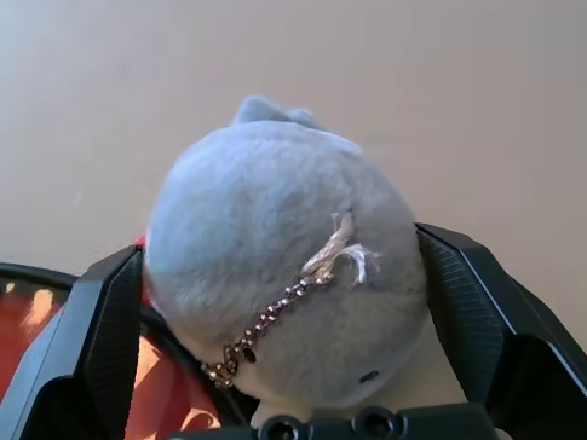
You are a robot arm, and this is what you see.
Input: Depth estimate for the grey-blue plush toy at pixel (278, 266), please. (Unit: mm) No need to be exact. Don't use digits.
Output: One hundred ten millimetres.
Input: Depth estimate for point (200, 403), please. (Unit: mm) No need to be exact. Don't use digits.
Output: One hundred fifty-two millimetres.
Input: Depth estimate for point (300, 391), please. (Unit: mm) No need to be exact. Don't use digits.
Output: One hundred sixteen millimetres.
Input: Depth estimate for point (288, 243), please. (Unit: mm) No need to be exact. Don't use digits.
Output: One hundred nine millimetres.
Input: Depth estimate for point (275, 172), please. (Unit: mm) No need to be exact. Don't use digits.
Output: One hundred ten millimetres.
